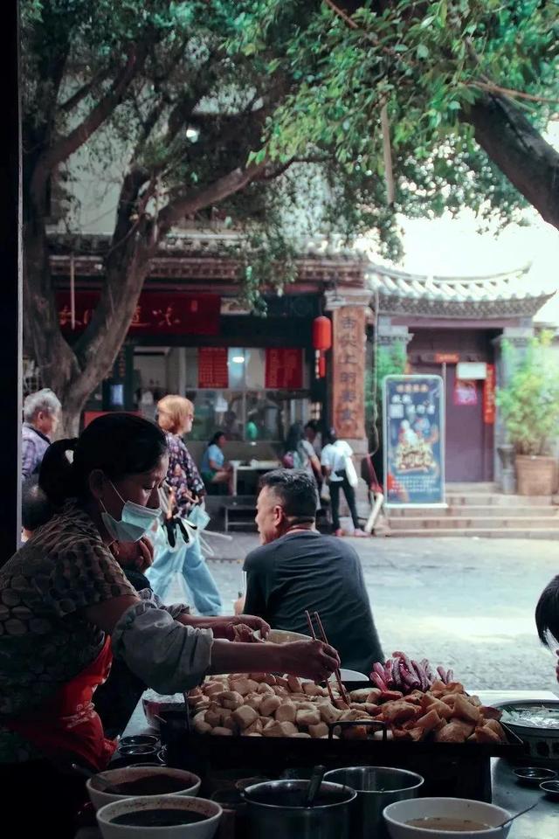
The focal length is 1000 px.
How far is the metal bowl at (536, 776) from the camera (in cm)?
252.0
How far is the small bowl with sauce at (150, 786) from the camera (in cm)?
209.2
